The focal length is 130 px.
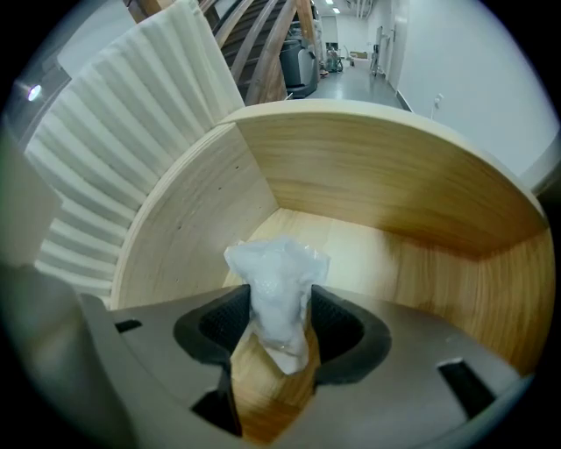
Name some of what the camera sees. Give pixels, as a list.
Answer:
- drawer [376, 175]

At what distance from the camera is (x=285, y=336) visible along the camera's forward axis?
7.8 centimetres

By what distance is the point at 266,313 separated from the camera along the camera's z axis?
0.272 feet
